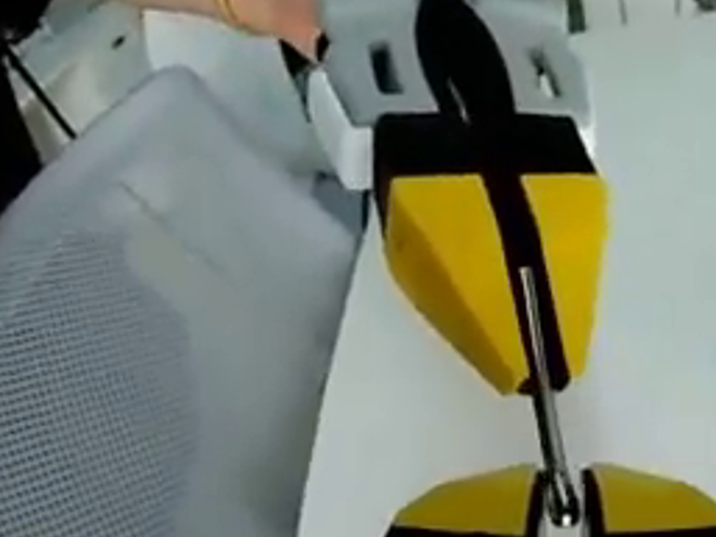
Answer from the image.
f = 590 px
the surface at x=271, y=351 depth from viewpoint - 34.8cm
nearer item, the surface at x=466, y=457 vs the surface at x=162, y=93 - the surface at x=466, y=457
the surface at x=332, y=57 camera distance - 14.9cm
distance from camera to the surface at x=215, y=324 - 33.2cm
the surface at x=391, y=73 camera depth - 14.6cm
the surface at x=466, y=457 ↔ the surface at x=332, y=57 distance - 17.4cm
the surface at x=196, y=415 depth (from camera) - 30.7cm
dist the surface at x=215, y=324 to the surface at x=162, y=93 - 13.3cm
